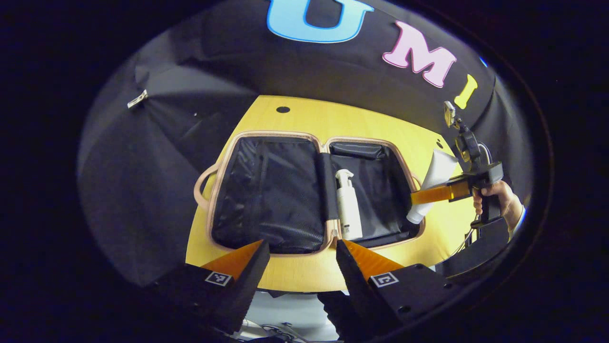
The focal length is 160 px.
(1) Could you tell me how far apart the spot at (344, 159) and the spot at (360, 189) really are? Give it in meters. No need to be exact.
Solution: 0.11 m
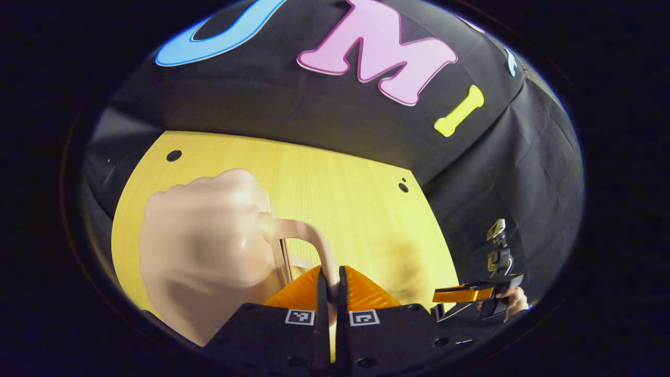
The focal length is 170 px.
(2) Could you tell me how far apart the spot at (372, 196) and the spot at (311, 191) really are? Give it in meters. No need to be exact.
Solution: 0.21 m
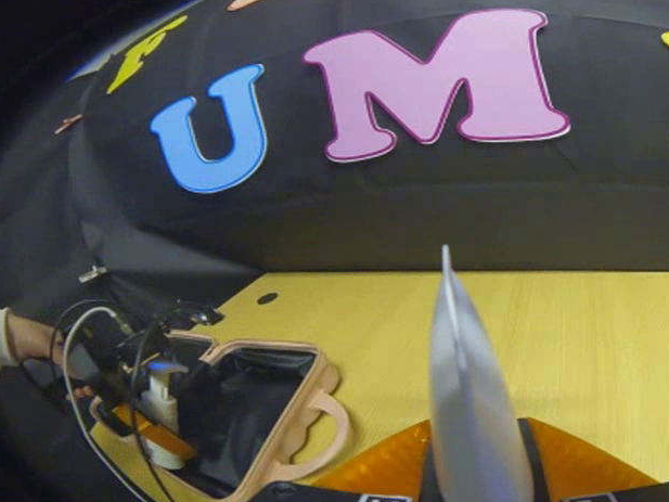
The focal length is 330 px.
(3) Could you tell me how far apart the spot at (262, 336) and the spot at (406, 437) really are? Give it in meters. No need to be exact.
Solution: 0.59 m
